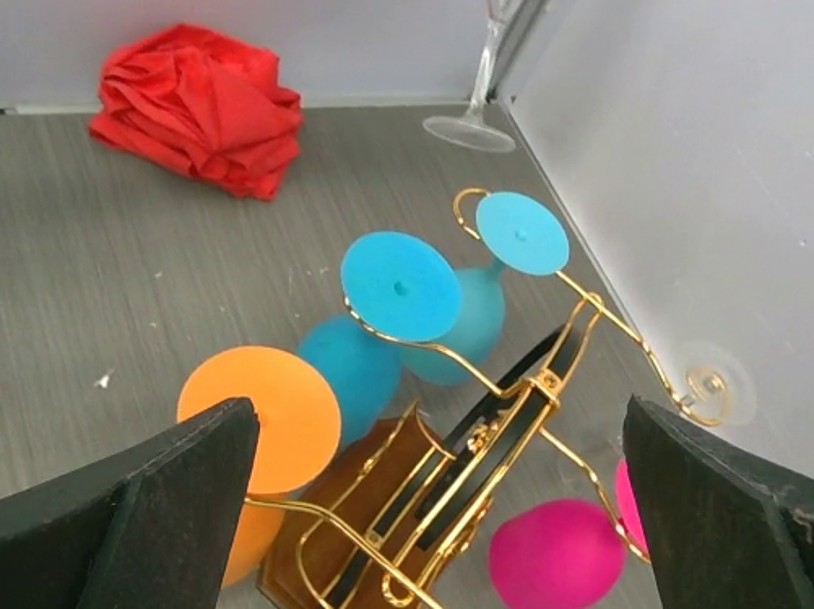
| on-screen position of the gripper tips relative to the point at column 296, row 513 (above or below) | above |
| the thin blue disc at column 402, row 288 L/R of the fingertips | left |
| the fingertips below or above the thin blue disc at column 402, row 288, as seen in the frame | below |
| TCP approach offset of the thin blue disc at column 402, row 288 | 18 centimeters |
